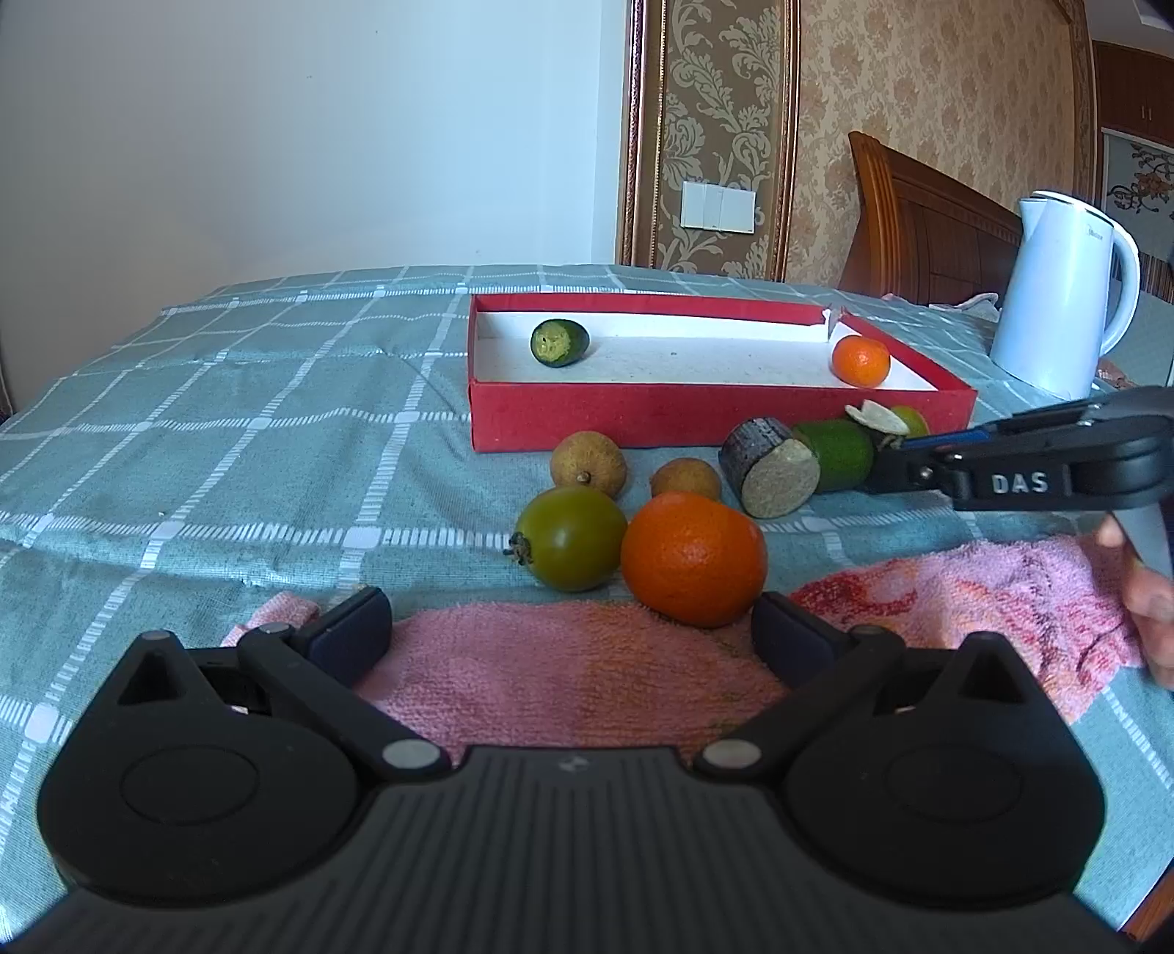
* **the cut green fruit at (560, 343) vs the small orange at (690, 555) nearer:** The small orange.
* **the cut green fruit at (560, 343) width (real):** 38 mm.
